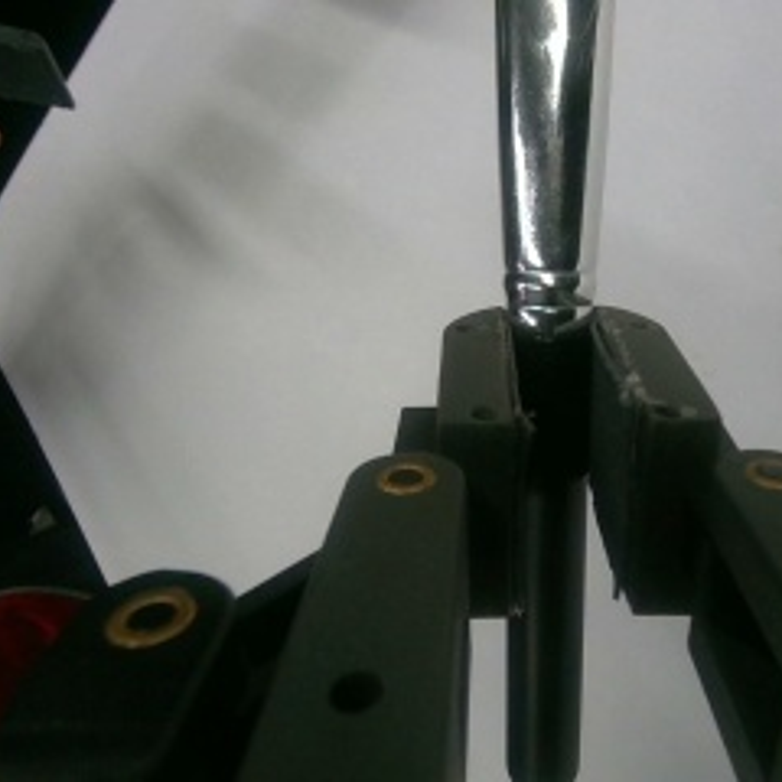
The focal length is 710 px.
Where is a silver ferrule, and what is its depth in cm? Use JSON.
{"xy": [558, 252], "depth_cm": 8.0}
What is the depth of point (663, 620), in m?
0.164
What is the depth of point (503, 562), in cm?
7.8
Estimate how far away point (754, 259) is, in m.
0.176
